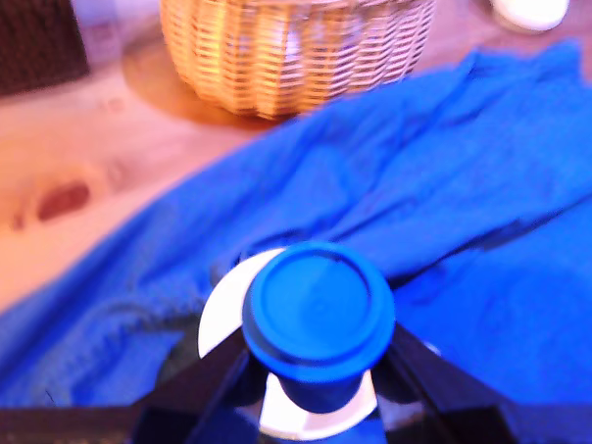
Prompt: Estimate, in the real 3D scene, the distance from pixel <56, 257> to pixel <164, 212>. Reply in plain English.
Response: Taking depth into account, pixel <56, 257> and pixel <164, 212> are 8.1cm apart.

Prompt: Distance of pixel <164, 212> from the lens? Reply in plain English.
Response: The estimated depth of pixel <164, 212> from the camera is 25.9cm.

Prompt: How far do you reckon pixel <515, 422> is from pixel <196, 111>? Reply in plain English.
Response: The vector from pixel <515, 422> to pixel <196, 111> has a length of 35.7cm.

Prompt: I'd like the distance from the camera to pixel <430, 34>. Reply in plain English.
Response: The camera is separated from pixel <430, 34> by 47.9cm.

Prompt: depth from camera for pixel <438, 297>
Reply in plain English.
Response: From where the picture was taken, pixel <438, 297> is about 28.0cm away.

